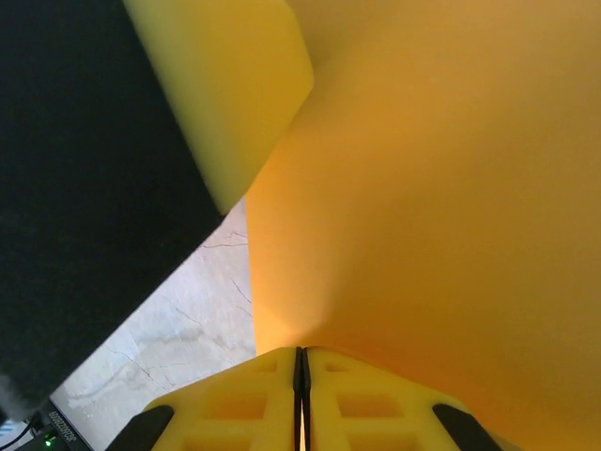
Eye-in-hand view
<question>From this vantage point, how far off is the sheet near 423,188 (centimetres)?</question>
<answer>7.3 cm</answer>
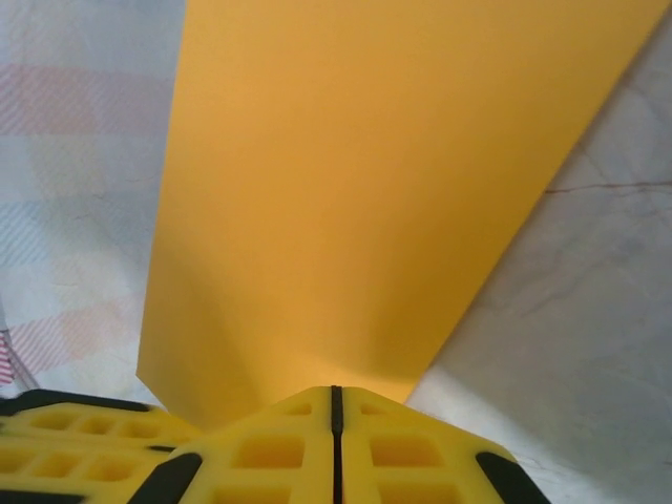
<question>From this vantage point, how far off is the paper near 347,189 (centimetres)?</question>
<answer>9.9 cm</answer>
